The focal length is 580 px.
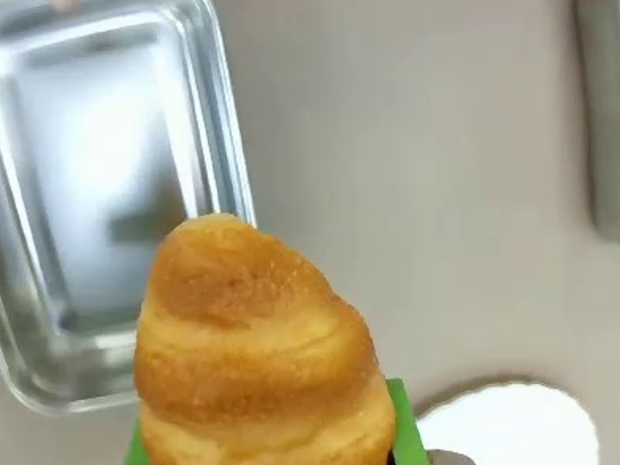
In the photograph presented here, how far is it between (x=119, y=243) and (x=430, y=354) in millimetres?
195

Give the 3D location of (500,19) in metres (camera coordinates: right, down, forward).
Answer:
(0.112, -0.122, 0.307)

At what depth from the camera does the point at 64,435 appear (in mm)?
301

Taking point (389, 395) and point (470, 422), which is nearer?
point (389, 395)

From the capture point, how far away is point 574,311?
0.365 metres

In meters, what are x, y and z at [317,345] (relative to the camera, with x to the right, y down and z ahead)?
(0.002, 0.020, 0.101)

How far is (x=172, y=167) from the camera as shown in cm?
27.9

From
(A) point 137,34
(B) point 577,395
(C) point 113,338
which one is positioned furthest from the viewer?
(B) point 577,395

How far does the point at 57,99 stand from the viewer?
0.840ft

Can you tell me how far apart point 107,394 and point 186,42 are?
6.86 inches

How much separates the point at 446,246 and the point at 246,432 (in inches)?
9.86

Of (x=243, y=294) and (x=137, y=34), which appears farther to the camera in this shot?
(x=137, y=34)

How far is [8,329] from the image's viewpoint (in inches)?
9.64

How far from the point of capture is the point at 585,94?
0.325 metres

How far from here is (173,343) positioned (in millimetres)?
98

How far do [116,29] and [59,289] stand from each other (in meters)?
0.137

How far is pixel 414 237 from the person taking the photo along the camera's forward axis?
0.323 m

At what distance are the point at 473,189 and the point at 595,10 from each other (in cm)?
13.2

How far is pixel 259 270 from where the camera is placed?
3.91 inches

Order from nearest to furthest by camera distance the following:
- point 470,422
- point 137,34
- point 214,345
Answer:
1. point 214,345
2. point 137,34
3. point 470,422

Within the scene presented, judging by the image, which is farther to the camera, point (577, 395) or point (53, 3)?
point (577, 395)

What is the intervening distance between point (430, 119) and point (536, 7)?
3.99 inches

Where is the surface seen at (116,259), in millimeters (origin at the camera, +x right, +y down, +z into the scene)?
(-99, 13, 283)
